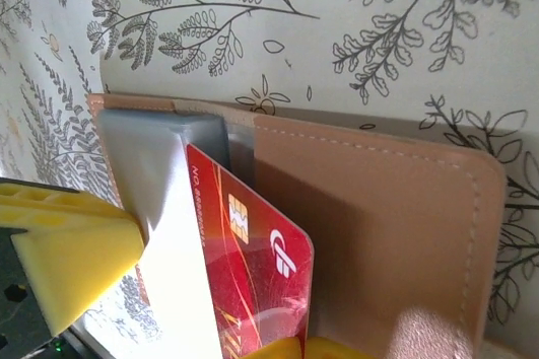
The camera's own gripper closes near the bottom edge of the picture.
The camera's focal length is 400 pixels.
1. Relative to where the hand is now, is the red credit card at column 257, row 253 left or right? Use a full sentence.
Aligning the TCP with the red credit card at column 257, row 253 requires a shift to the left.
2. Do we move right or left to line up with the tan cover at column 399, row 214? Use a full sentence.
With the gripper as reference, the tan cover at column 399, row 214 sits to the right.
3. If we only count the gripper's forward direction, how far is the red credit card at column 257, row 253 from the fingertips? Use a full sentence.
Ignoring sideways offset, the red credit card at column 257, row 253 is ahead of the fingertips along the approach axis by 0.6 in.
